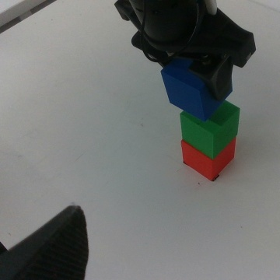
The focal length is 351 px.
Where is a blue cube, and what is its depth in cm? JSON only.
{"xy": [191, 88], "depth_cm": 32.9}
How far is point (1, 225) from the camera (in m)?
0.458
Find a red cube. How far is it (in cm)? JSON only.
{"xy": [207, 160], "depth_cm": 43.2}
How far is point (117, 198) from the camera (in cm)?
46.5
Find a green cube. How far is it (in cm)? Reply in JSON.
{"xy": [211, 130], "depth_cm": 38.5}
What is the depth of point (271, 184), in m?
0.456
